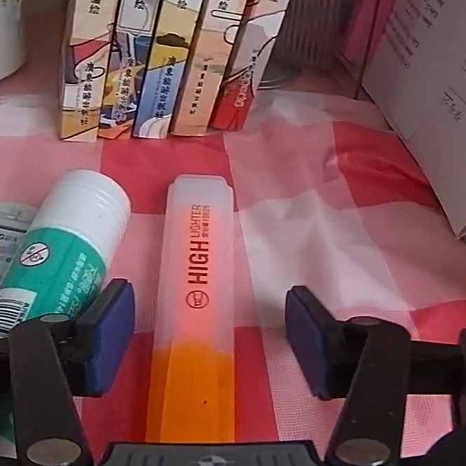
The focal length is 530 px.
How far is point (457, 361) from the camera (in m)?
0.081
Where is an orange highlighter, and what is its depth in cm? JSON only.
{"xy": [191, 397], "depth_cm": 12.9}
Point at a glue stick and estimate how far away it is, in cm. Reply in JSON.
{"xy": [55, 274], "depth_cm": 14.1}
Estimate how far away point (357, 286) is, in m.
0.168
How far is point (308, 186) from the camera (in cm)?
20.8
